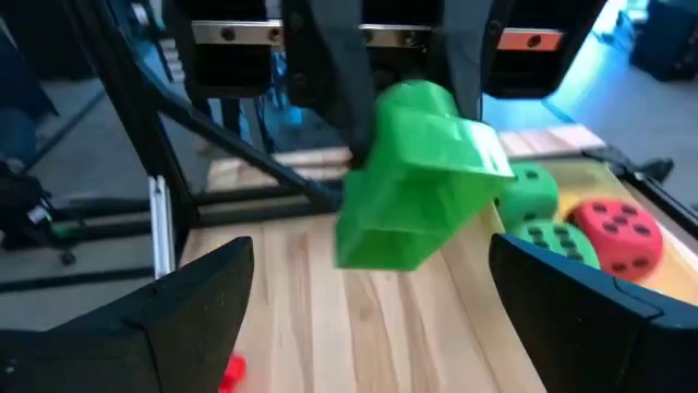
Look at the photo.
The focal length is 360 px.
Side of the dice at 611,236 with respect to the end effector: left or right?
Options: left | right
Answer: right
What's the remaining forward stroke to the dice at 611,236?
Options: 4.8 inches | 7.0 inches | 3.2 inches | 10.3 inches
Answer: 10.3 inches
